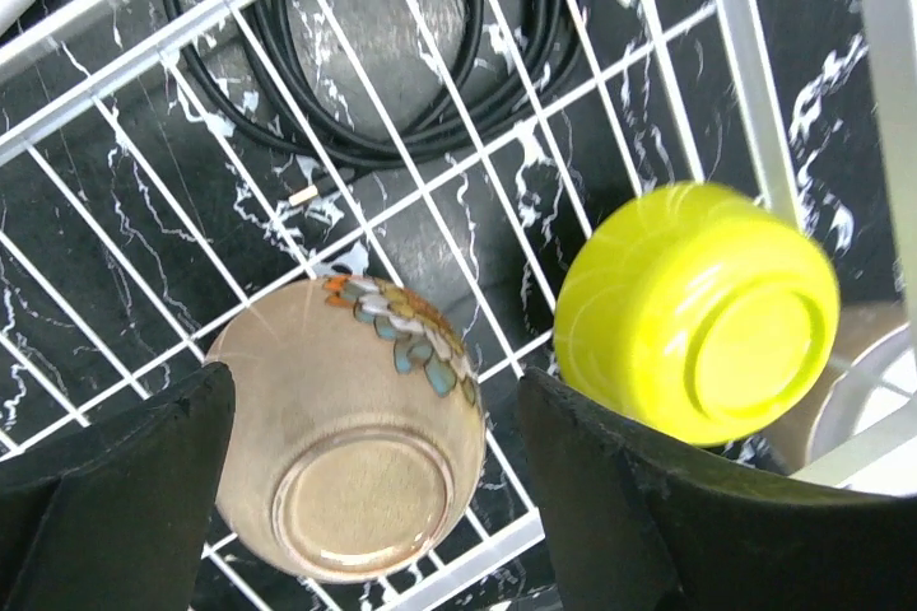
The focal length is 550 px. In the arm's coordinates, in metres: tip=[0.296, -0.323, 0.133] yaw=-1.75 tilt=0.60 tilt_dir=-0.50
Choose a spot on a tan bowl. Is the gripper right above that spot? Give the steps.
Tan bowl: pixel (357, 451)
Spot straight below the gripper: (357, 342)
Error right in the picture: about -0.004 m
Error up in the picture: about -0.028 m
Picture right, in the arm's axes = (cos(yaw), sin(yaw)) = (cos(-1.75), sin(-1.75)) = (-0.178, -0.984)
Picture up, in the arm's axes = (-sin(yaw), cos(yaw)) = (0.984, -0.178)
Move = error right * picture right + error up * picture up = -0.004 * (-0.178, -0.984) + (-0.028) * (0.984, -0.178) = (-0.027, 0.009) m
New position = tip + move = (0.296, -0.323) + (-0.027, 0.009) = (0.269, -0.314) m
Distance to move = sqrt((-0.027)^2 + 0.009^2) = 0.028 m
Lined up (within 0.02 m)? 0.028 >= 0.02, so no
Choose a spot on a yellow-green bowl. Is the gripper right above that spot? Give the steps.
Yellow-green bowl: pixel (697, 321)
Spot straight below the gripper: (357, 342)
Error right in the picture: about 0.121 m
Error up in the picture: about 0.000 m
Picture right, in the arm's axes = (cos(yaw), sin(yaw)) = (cos(-1.75), sin(-1.75)) = (-0.178, -0.984)
Picture up, in the arm's axes = (-sin(yaw), cos(yaw)) = (0.984, -0.178)
Move = error right * picture right + error up * picture up = 0.121 * (-0.178, -0.984) + 0.000 * (0.984, -0.178) = (-0.022, -0.119) m
New position = tip + move = (0.296, -0.323) + (-0.022, -0.119) = (0.274, -0.442) m
Distance to move = sqrt((-0.022)^2 + (-0.119)^2) = 0.121 m
Lined up (within 0.02 m)? 0.121 >= 0.02, so no
